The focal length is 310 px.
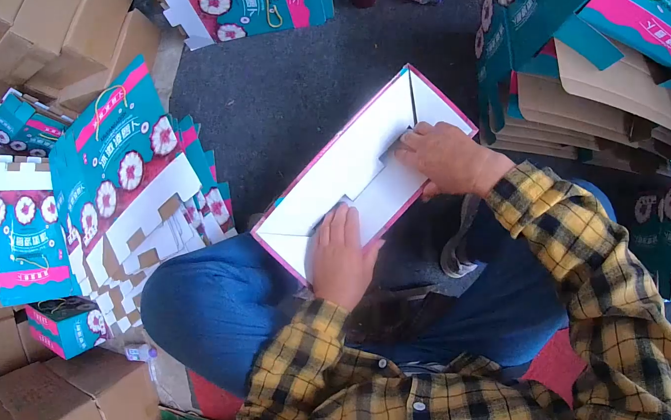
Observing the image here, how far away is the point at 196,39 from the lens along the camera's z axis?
31.71 inches

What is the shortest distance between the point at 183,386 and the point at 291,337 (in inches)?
33.59

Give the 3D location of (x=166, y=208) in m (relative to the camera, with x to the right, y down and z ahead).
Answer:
(-0.390, -0.002, 0.629)

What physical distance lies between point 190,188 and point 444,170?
0.538 metres

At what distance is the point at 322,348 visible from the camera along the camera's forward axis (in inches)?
13.59

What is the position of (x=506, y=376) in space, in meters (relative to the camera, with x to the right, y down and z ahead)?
(0.246, 0.250, 0.353)

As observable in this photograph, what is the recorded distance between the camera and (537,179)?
255 millimetres

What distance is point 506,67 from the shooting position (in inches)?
18.74

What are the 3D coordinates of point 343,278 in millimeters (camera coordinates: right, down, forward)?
(10, 86, 380)

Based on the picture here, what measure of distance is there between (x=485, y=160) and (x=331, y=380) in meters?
0.343

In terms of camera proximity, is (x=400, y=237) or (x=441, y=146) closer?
(x=441, y=146)

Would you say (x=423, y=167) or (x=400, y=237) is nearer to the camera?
(x=423, y=167)

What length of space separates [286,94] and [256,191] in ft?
0.907

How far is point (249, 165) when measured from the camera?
2.624 ft

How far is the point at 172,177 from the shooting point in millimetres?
613

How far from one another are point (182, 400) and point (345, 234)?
1002 mm

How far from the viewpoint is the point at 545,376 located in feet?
2.072

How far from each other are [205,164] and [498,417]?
805 mm

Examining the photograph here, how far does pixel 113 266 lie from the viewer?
2.122ft

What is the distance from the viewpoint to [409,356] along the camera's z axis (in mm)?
407
